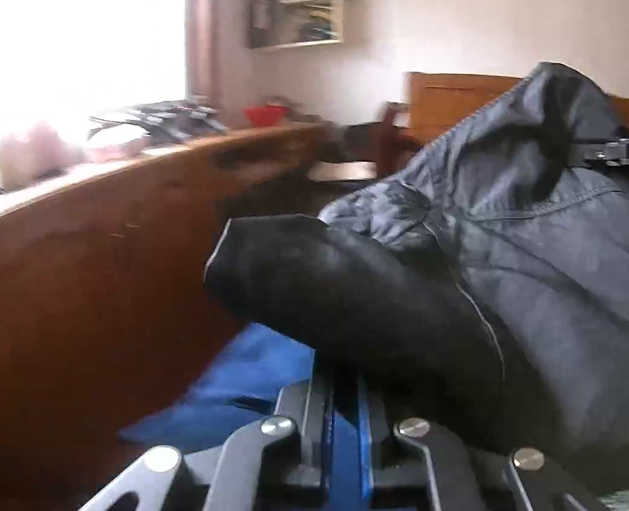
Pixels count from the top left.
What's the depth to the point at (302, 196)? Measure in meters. roughly 1.598 meters
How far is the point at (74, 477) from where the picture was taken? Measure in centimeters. roughly 54.7 centimeters
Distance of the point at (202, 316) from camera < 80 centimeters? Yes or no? no
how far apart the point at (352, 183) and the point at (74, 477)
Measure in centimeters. roughly 145.4 centimeters
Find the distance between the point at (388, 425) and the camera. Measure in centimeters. roughly 8.2 centimeters
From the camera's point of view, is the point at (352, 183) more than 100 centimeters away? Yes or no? yes
